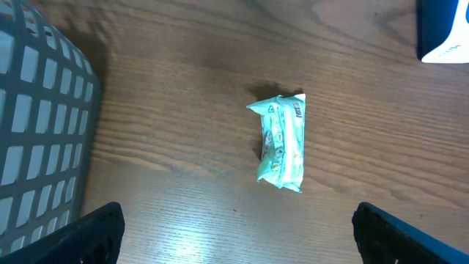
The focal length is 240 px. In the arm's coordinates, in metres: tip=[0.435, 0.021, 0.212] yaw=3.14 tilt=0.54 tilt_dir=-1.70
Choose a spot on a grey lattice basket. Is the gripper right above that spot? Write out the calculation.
Grey lattice basket: pixel (49, 83)
Where the gripper would land: (222, 171)
Error right in the picture ≈ -0.142 m
Error up in the picture ≈ 0.078 m
Picture right, in the arm's axes = (cos(yaw), sin(yaw)) = (cos(3.14), sin(3.14)) = (-1.000, 0.002)
Picture up, in the arm's axes = (-sin(yaw), cos(yaw)) = (-0.002, -1.000)
Move = error right × picture right + error up × picture up = -0.142 × (-1.000, 0.002) + 0.078 × (-0.002, -1.000) = (0.142, -0.078) m
Target = tip + move = (0.435, 0.021) + (0.142, -0.078) = (0.577, -0.057) m
Distance to move = √(0.142² + (-0.078)²) = 0.162 m
Lined up (within 0.02 m)? 0.162 ≥ 0.02, so no
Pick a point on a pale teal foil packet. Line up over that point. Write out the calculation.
Pale teal foil packet: pixel (281, 110)
Where the gripper would land: (222, 171)
Error right in the picture ≈ 0.067 m
Error up in the picture ≈ 0.076 m
Picture right, in the arm's axes = (cos(yaw), sin(yaw)) = (cos(3.14), sin(3.14)) = (-1.000, 0.002)
Picture up, in the arm's axes = (-sin(yaw), cos(yaw)) = (-0.002, -1.000)
Move = error right × picture right + error up × picture up = 0.067 × (-1.000, 0.002) + 0.076 × (-0.002, -1.000) = (-0.067, -0.076) m
Target = tip + move = (0.435, 0.021) + (-0.067, -0.076) = (0.368, -0.055) m
Distance to move = √((-0.067)² + (-0.076)²) = 0.101 m
Lined up already (within 0.02 m)? 0.101 ≥ 0.02, so no
